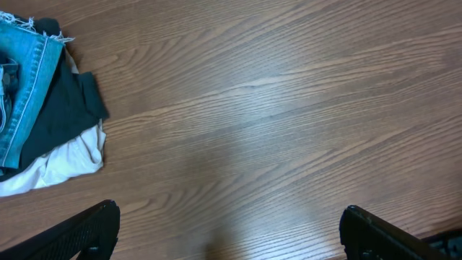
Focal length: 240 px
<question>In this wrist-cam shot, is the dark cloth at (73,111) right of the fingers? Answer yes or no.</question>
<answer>no</answer>
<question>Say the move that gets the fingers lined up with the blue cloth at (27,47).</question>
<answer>left: 316 millimeters; up: 30 millimeters</answer>
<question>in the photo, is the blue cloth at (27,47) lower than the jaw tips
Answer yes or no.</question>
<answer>no</answer>
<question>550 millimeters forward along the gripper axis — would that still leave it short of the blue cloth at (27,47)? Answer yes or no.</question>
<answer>no</answer>
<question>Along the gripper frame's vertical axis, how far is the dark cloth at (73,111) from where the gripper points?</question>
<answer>down: 73 millimeters</answer>
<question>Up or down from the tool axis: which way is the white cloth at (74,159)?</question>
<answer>down</answer>
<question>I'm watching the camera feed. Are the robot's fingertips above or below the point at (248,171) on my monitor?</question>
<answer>below</answer>
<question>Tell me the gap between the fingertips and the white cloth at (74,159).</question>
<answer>approx. 418 millimeters</answer>
